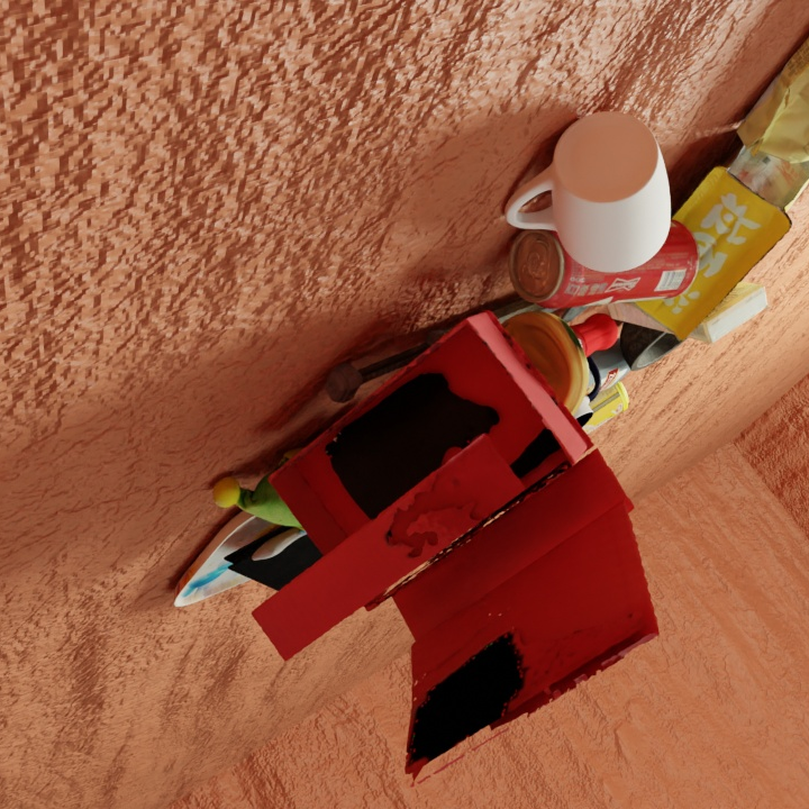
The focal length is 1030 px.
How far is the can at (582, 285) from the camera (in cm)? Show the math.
Opposite edges: (510, 271), (698, 260)
True size ~ 14.9 cm
Apparent size = sqrt((698 - 510)**2 + (271 - 260)**2) = 188 px
Depth = focal length * true size / apparent size = 1030 * 14.9 / 188 = 81.6 cm
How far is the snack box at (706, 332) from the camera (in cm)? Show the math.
Opposite edges: (610, 315), (766, 289)
True size ~ 15.8 cm
Apparent size = sqrt((766 - 610)**2 + (315 - 289)**2) = 158 px
Depth = focal length * true size / apparent size = 1030 * 15.8 / 158 = 103.0 cm
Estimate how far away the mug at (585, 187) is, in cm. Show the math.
Opposite edges: (654, 137), (564, 250)
True size ~ 9.7 cm
Apparent size = sqrt((654 - 564)**2 + (250 - 137)**2) = 144 px
Depth = focal length * true size / apparent size = 1030 * 9.7 / 144 = 69.4 cm
